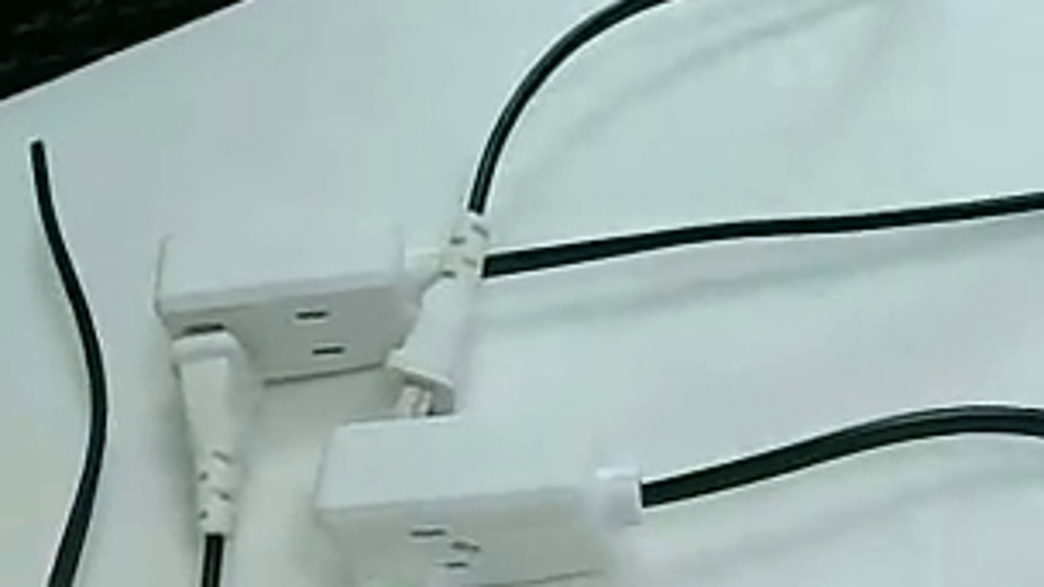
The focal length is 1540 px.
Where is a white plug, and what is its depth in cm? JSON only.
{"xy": [430, 502], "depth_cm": 26.1}
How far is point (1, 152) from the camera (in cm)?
38.6
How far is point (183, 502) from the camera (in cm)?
31.2
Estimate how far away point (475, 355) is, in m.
0.312
